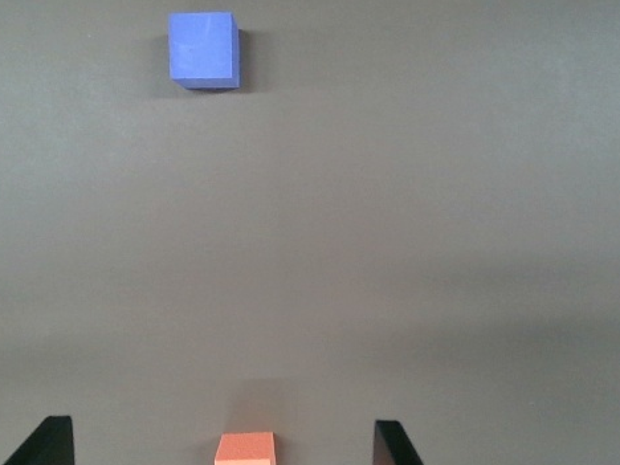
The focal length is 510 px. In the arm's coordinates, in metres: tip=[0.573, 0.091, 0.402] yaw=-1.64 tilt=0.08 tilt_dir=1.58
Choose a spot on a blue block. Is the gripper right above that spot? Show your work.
Blue block: at (203, 36)
Spot straight below the gripper: (276, 252)
Error right in the picture: about -0.063 m
Error up in the picture: about 0.213 m
Picture right, in the arm's axes = (cos(yaw), sin(yaw)) = (cos(-1.64), sin(-1.64)) = (-0.069, -0.998)
Picture up, in the arm's axes = (-sin(yaw), cos(yaw)) = (0.998, -0.069)
Move = error right * picture right + error up * picture up = -0.063 * (-0.069, -0.998) + 0.213 * (0.998, -0.069) = (0.217, 0.048) m
Goal = tip + move = (0.573, 0.091) + (0.217, 0.048) = (0.790, 0.139) m
Distance to move = sqrt(0.217^2 + 0.048^2) = 0.222 m
Lined up (within 0.02 m)? 0.222 >= 0.02, so no
